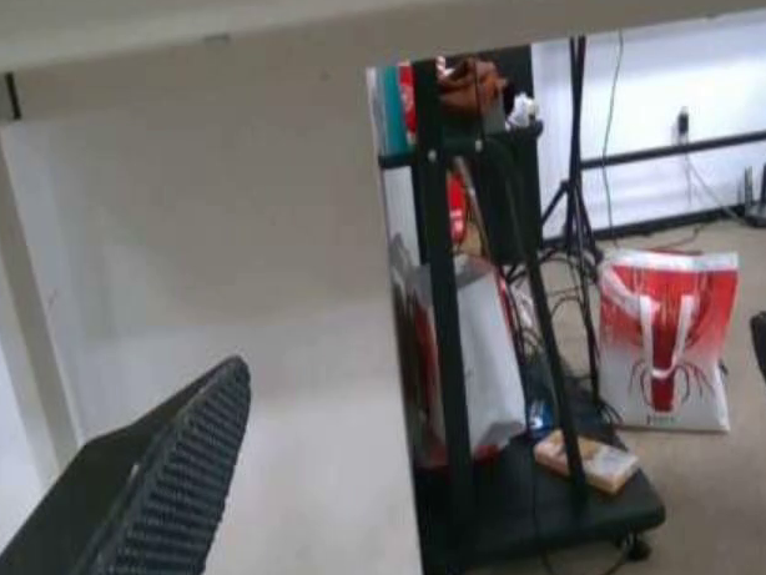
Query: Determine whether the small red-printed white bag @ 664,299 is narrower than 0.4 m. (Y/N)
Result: Y
